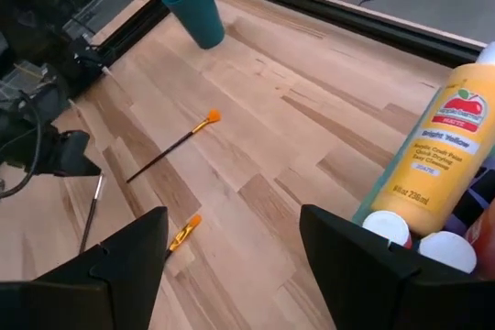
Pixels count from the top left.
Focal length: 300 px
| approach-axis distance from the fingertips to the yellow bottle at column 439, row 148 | 11cm. |
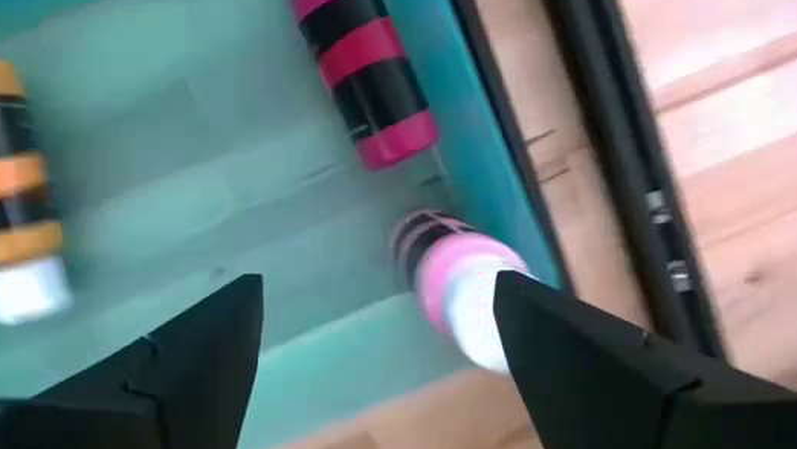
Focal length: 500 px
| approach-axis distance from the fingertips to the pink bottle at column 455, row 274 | 3cm. |
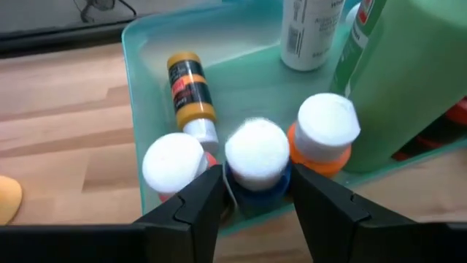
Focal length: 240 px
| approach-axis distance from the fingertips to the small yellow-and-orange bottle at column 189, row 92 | 10cm. |
